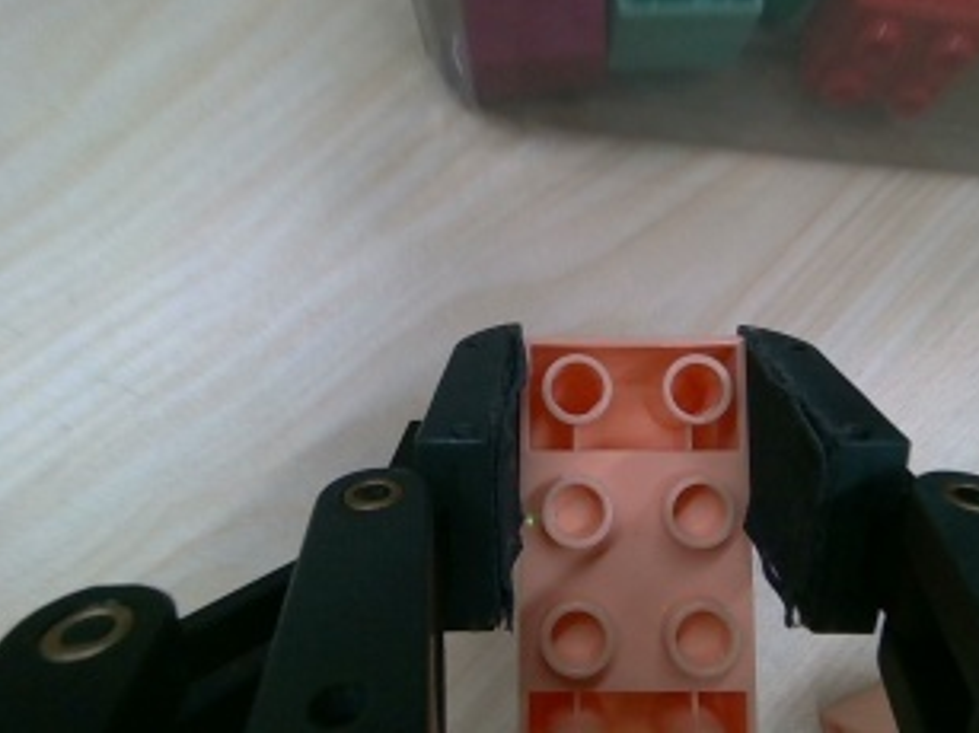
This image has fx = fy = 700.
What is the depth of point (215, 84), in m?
0.160
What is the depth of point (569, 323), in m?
0.154
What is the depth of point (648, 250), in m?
0.160
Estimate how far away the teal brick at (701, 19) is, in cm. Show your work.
Actual size ≈ 2.5 cm
Edges: (613, 19), (754, 19)
Apparent size = 754 - 613 = 141 px
Distance from the camera = focal length × actual size / apparent size = 700 × 2.5 / 141 = 12.4 cm
